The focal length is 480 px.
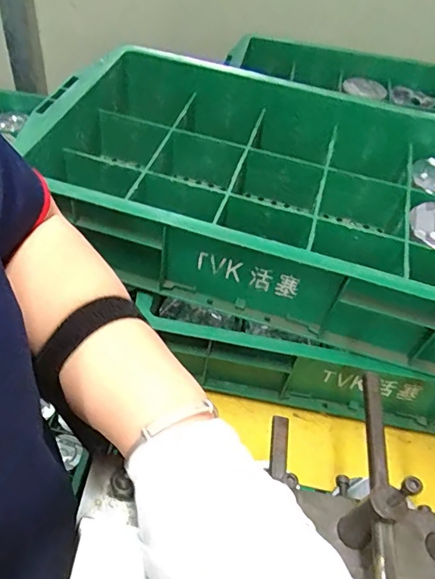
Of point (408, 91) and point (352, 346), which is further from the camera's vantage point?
point (408, 91)

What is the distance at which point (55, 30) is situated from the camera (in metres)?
1.319

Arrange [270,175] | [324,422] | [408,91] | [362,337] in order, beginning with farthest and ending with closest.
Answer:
[408,91] > [270,175] > [324,422] > [362,337]

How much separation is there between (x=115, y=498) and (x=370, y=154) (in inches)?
21.21

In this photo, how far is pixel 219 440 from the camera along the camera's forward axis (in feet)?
0.850

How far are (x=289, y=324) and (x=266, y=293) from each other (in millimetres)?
42

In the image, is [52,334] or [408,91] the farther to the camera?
[408,91]

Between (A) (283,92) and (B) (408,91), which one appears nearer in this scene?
(A) (283,92)

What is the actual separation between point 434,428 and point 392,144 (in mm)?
350

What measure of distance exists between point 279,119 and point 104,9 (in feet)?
3.280

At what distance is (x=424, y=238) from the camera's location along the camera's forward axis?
512 millimetres

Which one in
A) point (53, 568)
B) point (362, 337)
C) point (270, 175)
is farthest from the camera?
point (270, 175)

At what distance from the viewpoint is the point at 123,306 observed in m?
0.302

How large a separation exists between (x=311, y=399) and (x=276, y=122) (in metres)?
0.361

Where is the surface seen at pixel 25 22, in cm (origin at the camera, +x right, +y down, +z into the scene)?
(-47.9, -65.1, 122.3)

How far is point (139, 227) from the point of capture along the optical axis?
431mm

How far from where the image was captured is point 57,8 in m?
1.302

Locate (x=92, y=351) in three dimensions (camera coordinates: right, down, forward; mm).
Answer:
(-76, 39, 280)

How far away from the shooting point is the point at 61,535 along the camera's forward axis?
256 millimetres

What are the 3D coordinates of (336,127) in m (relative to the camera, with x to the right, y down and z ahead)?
(0.144, -0.195, 0.630)

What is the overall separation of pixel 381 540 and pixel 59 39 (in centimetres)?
142.7

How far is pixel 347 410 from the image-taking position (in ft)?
1.743

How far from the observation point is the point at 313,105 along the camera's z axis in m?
0.635
